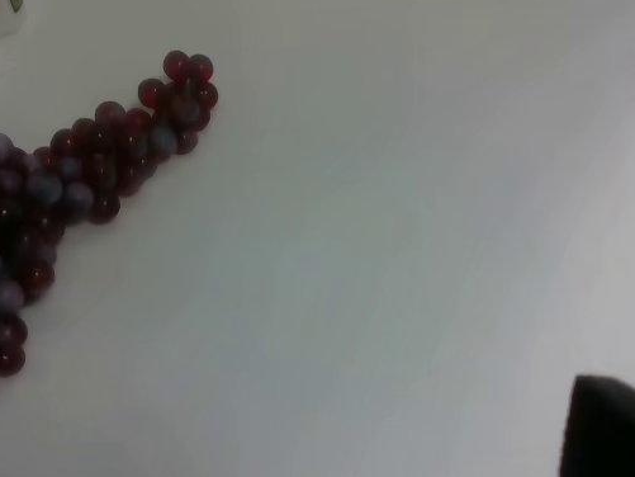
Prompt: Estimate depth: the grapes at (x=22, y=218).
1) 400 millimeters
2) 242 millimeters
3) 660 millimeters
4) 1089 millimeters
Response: 1

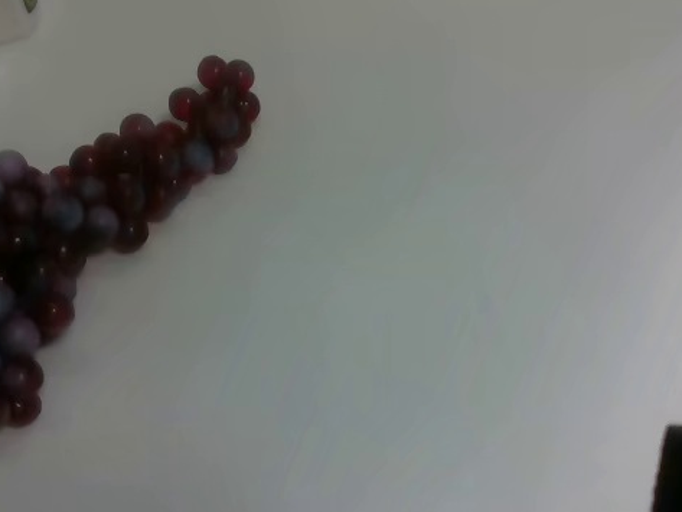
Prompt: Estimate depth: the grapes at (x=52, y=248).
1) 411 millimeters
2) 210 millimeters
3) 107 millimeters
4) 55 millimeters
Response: 1

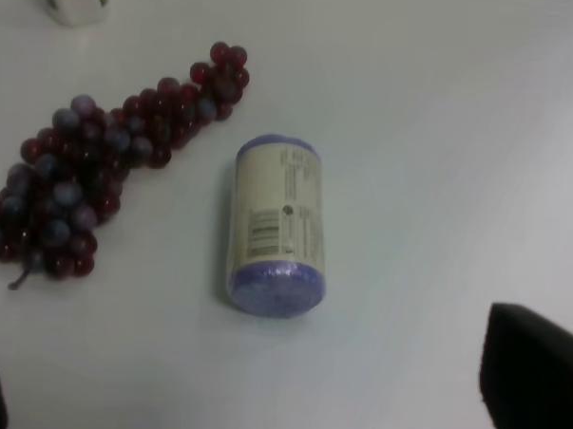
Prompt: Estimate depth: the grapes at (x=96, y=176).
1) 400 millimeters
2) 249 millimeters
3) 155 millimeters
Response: 1

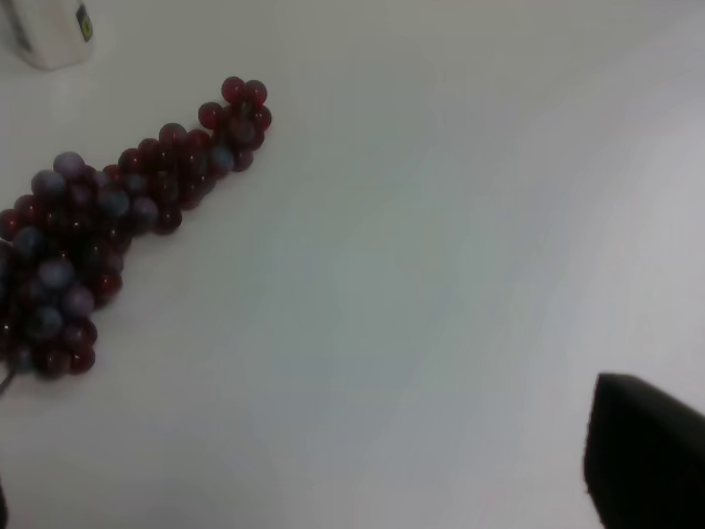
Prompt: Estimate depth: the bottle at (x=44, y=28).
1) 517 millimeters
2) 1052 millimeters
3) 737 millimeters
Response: 1

